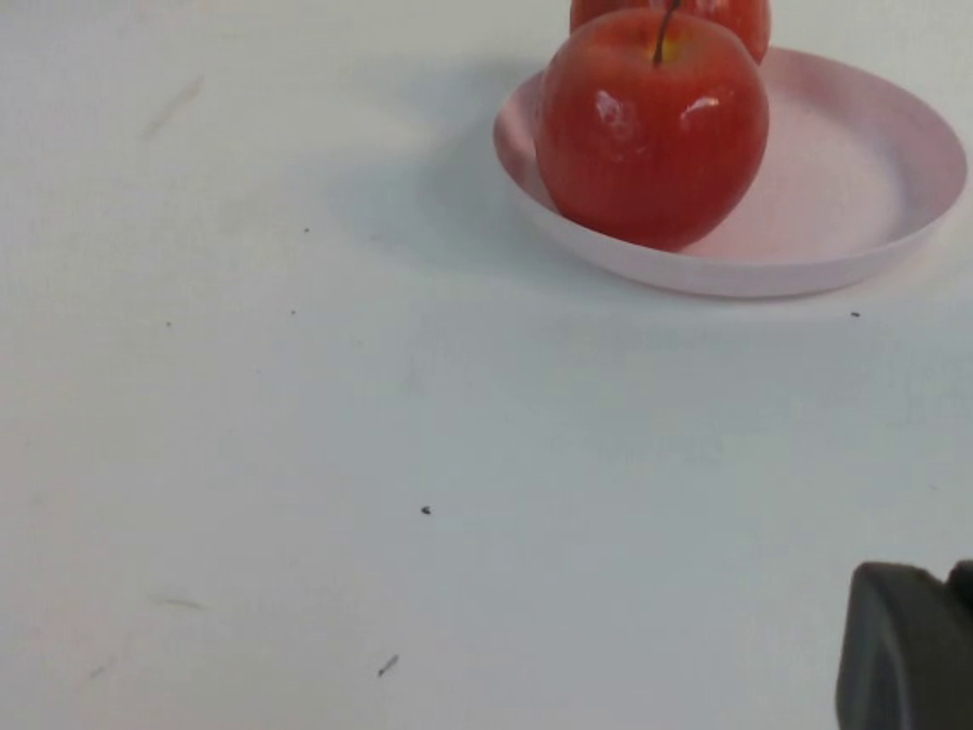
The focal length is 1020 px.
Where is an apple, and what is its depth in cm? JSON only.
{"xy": [652, 114], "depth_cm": 32.7}
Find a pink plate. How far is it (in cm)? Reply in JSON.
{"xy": [863, 171], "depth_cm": 42.2}
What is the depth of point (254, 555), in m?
0.27
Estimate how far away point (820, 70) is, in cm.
45.8
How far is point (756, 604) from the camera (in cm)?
26.3
